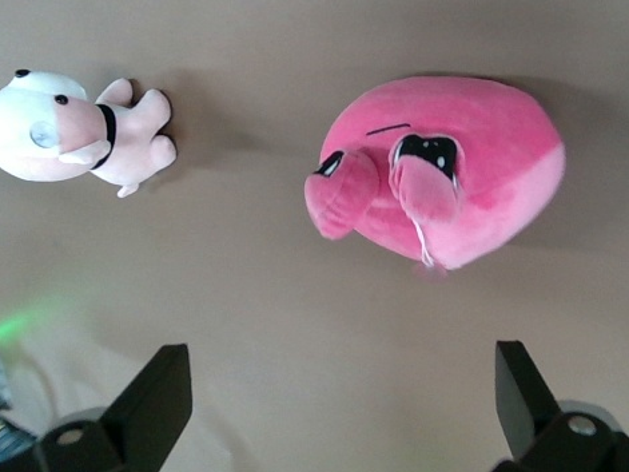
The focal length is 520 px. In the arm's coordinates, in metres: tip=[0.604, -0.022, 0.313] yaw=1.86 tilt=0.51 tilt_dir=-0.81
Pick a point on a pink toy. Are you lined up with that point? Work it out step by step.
Pink toy: at (441, 166)
Going straight down, the gripper lands at: (491, 166)
Error right in the image ≈ -0.019 m
Error up in the image ≈ 0.010 m
Image right, in the arm's axes = (cos(yaw), sin(yaw)) = (cos(1.86), sin(1.86)) = (-0.285, 0.958)
Image up, in the arm's axes = (-sin(yaw), cos(yaw)) = (-0.958, -0.285)
Move = error right × image right + error up × image up = -0.019 × (-0.285, 0.958) + 0.010 × (-0.958, -0.285) = (-0.004, -0.021) m
New position = tip + move = (0.604, -0.022) + (-0.004, -0.021) = (0.600, -0.043) m
Length of the move = √((-0.004)² + (-0.021)²) = 0.021 m
Lined up (within 0.02 m)? 0.021 ≥ 0.02, so no
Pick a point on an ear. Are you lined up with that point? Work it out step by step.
Ear: at (94, 153)
Going straight down, the gripper lands at: (491, 166)
Error right in the image ≈ -0.370 m
Error up in the image ≈ -0.038 m (as if seen from straight overhead; perspective puts the point's pixel above the landing spot)
Image right, in the arm's axes = (cos(yaw), sin(yaw)) = (cos(1.86), sin(1.86)) = (-0.285, 0.958)
Image up, in the arm's axes = (-sin(yaw), cos(yaw)) = (-0.958, -0.285)
Move = error right × image right + error up × image up = -0.370 × (-0.285, 0.958) + (-0.038) × (-0.958, -0.285) = (0.142, -0.344) m
New position = tip + move = (0.604, -0.022) + (0.142, -0.344) = (0.746, -0.366) m
Length of the move = √(0.142² + (-0.344)²) = 0.372 m
Lined up (within 0.02 m)? 0.372 ≥ 0.02, so no
